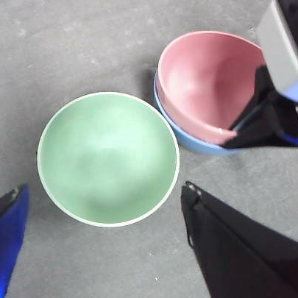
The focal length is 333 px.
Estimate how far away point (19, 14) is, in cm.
53.5
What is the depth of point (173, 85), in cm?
42.6
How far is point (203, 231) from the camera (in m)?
0.110
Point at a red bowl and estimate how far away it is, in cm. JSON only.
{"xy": [207, 84], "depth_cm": 44.2}
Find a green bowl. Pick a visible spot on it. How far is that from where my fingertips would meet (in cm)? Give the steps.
Where the fingertips would meet: pixel (109, 206), depth ≈ 12.3 cm
Green bowl: pixel (108, 159), depth ≈ 42.4 cm
Forward = object depth − fingertip depth = 42.4 − 12.3 = 30.1 cm
Right of the fingertips ≈ 0.2 cm
Down from the fingertips ≈ 1.2 cm
Straight-line distance = √(forward² + right² + down²) = √(30.1² + 0.2² + 1.2²) = 30.1 cm
